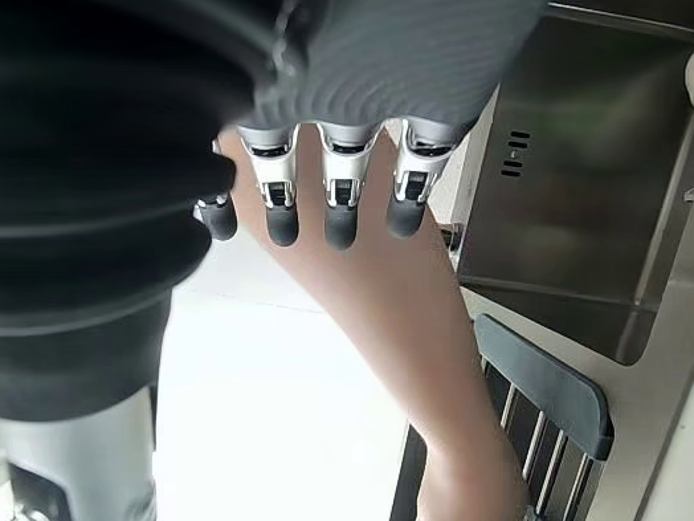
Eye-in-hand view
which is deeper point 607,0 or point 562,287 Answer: point 562,287
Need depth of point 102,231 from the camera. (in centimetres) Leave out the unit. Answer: 4.9
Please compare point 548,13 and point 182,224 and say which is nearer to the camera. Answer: point 182,224
